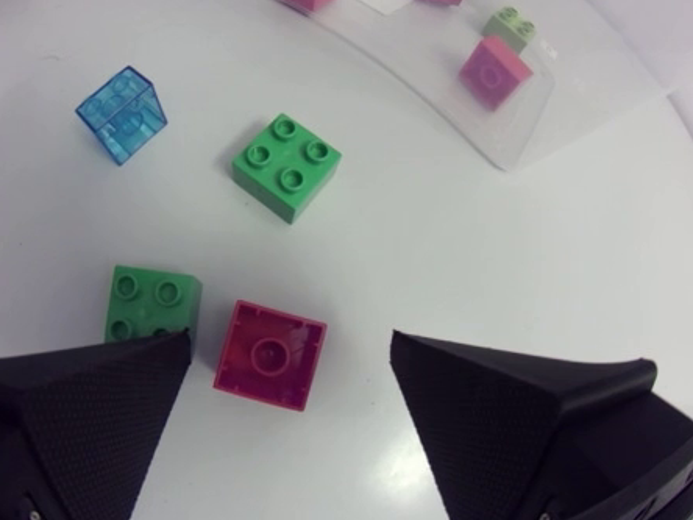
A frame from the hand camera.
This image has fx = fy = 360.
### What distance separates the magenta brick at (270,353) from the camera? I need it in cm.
11.6

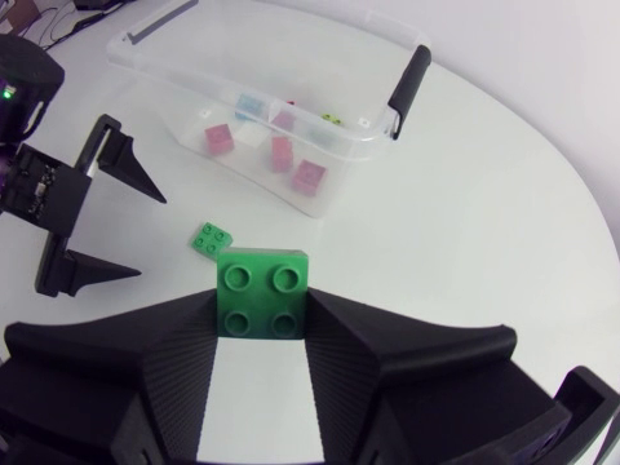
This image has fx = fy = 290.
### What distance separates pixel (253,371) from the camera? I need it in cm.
27.2

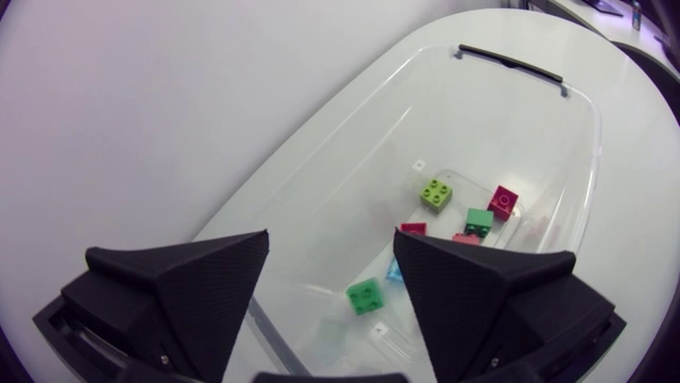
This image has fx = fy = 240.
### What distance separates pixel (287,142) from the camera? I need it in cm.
49.3

